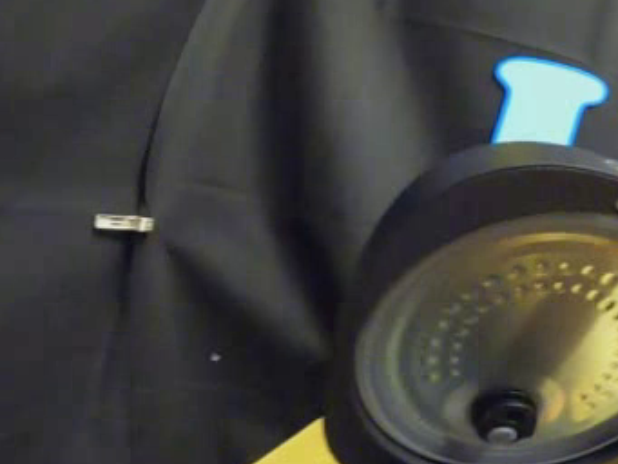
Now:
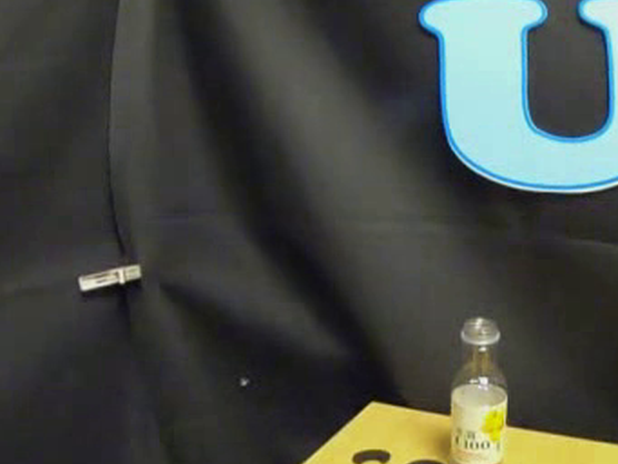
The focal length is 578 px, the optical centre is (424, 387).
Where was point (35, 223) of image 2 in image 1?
[76, 150]
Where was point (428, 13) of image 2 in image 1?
[505, 67]
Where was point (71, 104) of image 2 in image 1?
[148, 46]
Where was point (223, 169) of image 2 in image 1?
[265, 153]
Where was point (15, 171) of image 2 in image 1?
[78, 92]
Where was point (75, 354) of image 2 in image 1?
[66, 287]
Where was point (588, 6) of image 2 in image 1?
out of view
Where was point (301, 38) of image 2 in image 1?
[381, 56]
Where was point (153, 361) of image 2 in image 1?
[136, 314]
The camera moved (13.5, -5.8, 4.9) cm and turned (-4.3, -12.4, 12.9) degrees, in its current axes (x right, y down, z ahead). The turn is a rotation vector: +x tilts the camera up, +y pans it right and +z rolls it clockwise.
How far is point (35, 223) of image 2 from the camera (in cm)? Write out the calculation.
In image 1: (76, 150)
Lens distortion: too large to triangulate
Estimated depth ≈ 64.9 cm
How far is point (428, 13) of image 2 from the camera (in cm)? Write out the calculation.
In image 1: (505, 67)
Lens distortion: too large to triangulate
Estimated depth ≈ 61.5 cm
